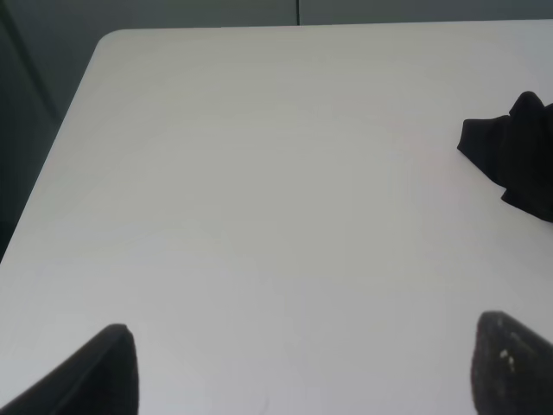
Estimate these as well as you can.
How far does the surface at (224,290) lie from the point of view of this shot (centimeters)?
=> 39.5 cm
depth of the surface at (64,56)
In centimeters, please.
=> 72.4 cm
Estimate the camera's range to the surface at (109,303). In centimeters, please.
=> 39.0 cm
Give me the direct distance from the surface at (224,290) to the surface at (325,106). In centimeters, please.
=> 22.8 cm
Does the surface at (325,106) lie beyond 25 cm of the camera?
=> yes
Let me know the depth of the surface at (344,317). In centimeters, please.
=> 37.8 cm
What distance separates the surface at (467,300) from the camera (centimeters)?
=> 38.6 cm
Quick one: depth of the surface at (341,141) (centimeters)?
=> 49.4 cm
